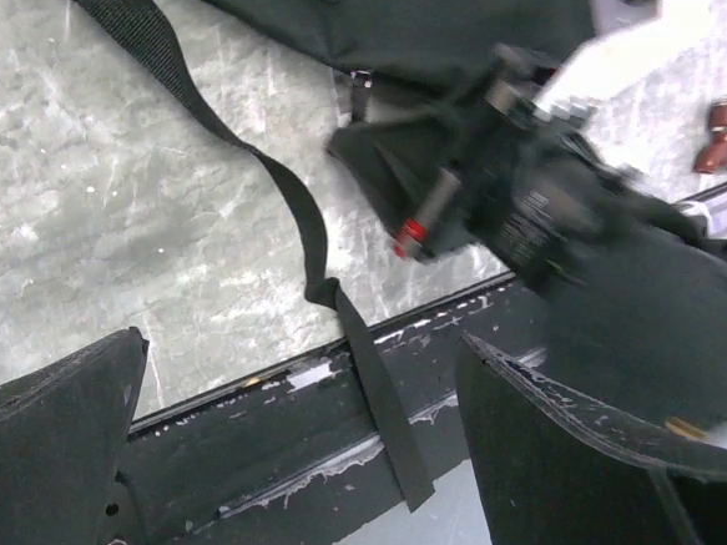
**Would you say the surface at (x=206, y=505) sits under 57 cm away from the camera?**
Yes

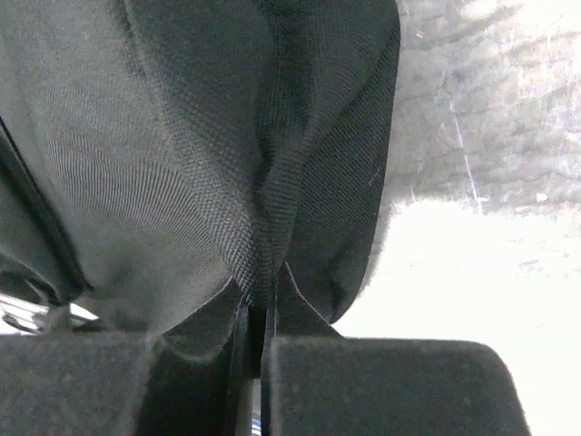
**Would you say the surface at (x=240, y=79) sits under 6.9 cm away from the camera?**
No

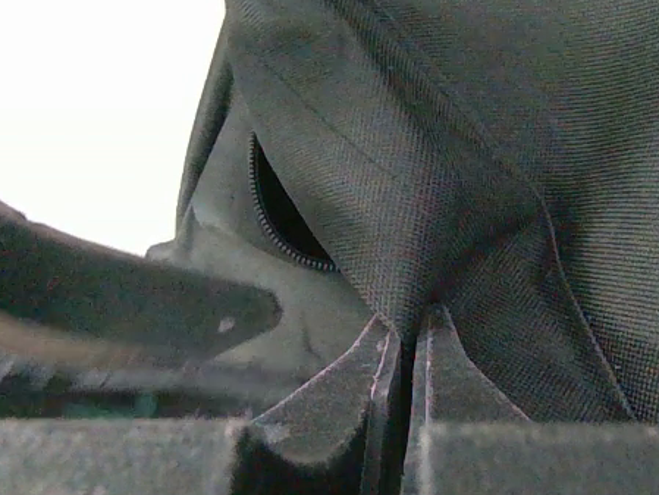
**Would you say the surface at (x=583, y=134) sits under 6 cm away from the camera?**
No

